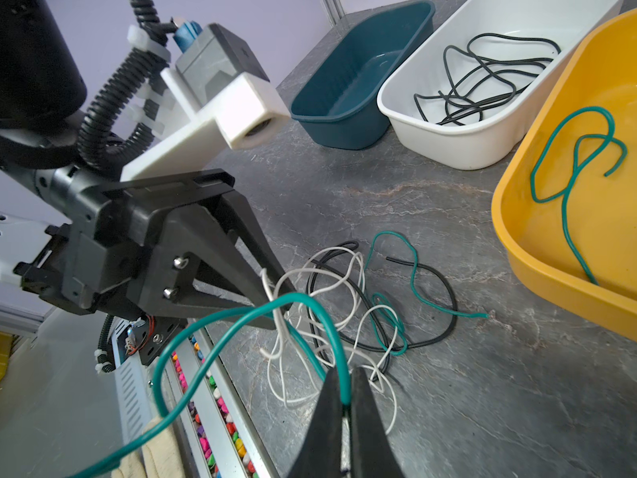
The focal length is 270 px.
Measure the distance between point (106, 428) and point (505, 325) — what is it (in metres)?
0.462

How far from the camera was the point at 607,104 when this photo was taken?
0.220 metres

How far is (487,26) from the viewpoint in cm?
33.1

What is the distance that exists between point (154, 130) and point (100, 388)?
419mm

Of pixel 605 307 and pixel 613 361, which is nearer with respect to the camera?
pixel 605 307

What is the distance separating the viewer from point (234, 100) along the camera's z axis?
0.405 feet

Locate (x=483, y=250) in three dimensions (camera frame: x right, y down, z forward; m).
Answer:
(0.147, 0.009, 0.224)

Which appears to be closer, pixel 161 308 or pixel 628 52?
pixel 161 308

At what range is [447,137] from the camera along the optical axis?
0.237 metres

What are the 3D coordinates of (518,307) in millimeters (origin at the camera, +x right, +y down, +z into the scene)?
(152, 49, 191)

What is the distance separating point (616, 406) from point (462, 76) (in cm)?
36.0

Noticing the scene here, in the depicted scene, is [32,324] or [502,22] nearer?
[502,22]

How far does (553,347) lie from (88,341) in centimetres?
63.9

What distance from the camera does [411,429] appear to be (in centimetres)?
19.3

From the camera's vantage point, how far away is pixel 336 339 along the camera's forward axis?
0.081 metres

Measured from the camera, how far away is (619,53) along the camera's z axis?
0.202 metres

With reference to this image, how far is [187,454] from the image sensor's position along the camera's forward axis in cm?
28.6

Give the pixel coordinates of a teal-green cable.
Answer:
(301, 296)
